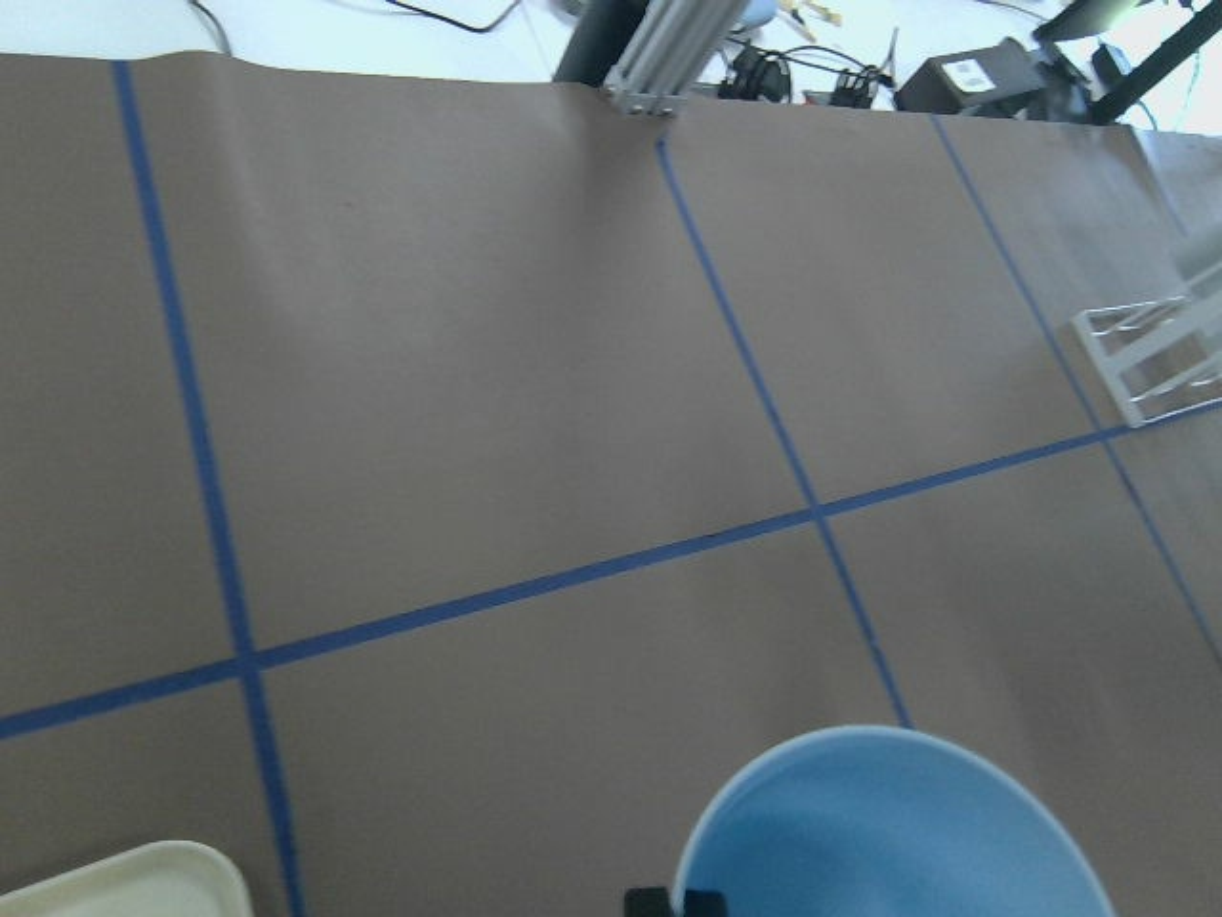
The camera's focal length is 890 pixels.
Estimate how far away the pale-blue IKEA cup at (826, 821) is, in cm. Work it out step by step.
True size ~ 7.3 cm
Opposite edges: (697, 821), (1056, 821)
Size in pixels = 1056 - 697 = 359 px
Distance from the camera = focal length * true size / size in pixels = 890 * 7.3 / 359 = 18.1 cm
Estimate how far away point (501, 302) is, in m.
0.611
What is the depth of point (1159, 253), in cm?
108.5
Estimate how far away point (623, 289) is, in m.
0.667
